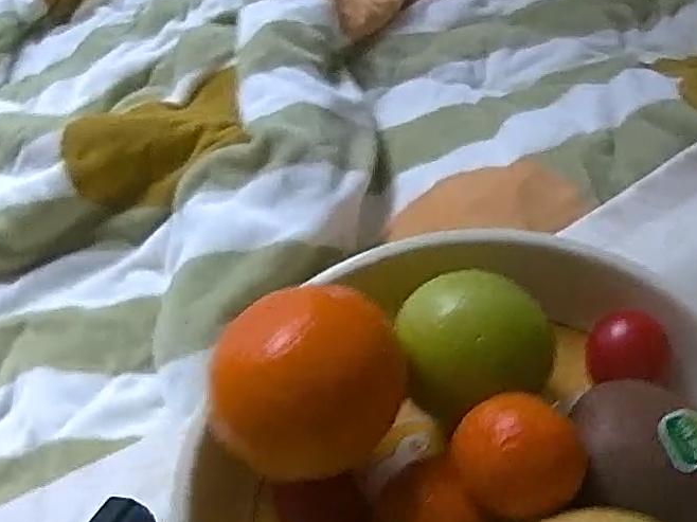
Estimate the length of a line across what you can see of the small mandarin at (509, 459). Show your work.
True span: about 3.3 cm
Edge pixels: (461, 480), (577, 431)
Apparent span = sqrt((577 - 461)^2 + (480 - 431)^2) = 126 px
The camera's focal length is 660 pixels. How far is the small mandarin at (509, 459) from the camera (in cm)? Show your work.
Depth = focal length * true span / apparent span = 660 * 3.3 / 126 = 17.3 cm
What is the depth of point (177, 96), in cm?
59.2
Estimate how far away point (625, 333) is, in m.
0.214
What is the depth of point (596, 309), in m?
0.235
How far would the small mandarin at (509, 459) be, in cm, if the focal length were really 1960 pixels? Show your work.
Depth = focal length * true span / apparent span = 1960 * 3.3 / 126 = 51.3 cm
